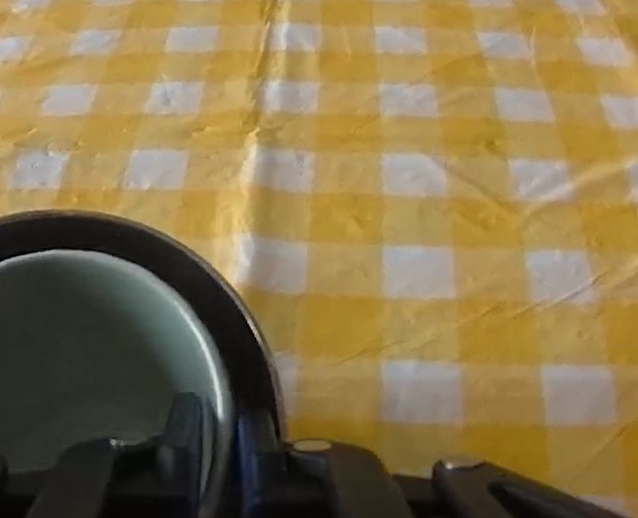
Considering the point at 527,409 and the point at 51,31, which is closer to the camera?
the point at 527,409

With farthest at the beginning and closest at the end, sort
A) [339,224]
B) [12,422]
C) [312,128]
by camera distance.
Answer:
[312,128] > [339,224] > [12,422]

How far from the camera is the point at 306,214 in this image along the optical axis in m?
0.309

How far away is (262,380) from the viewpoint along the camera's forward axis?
0.142 meters

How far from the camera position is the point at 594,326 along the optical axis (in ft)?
0.896

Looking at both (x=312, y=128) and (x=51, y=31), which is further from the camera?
(x=51, y=31)

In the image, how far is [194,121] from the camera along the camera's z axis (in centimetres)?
34.8

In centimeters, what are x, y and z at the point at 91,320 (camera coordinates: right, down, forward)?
(-5.4, 1.5, 15.9)

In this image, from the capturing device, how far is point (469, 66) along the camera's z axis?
1.230 feet

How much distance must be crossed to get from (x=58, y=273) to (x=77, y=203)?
0.172 meters

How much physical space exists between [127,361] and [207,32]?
11.40 inches

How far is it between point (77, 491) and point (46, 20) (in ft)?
1.366

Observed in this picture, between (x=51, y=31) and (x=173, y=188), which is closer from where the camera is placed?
(x=173, y=188)

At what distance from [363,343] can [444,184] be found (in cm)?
9.4

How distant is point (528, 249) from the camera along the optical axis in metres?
0.297

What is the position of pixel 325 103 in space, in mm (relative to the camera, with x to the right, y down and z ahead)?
(4, -81, 355)

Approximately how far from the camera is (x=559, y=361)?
26.4 centimetres

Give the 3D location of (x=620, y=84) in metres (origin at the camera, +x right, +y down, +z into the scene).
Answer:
(0.180, -0.100, 0.369)

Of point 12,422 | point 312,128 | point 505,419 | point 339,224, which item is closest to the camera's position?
point 12,422

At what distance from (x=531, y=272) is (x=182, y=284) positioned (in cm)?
18.3

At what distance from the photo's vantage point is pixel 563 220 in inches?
12.09

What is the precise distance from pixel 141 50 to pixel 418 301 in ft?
0.753

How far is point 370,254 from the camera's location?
0.296 meters
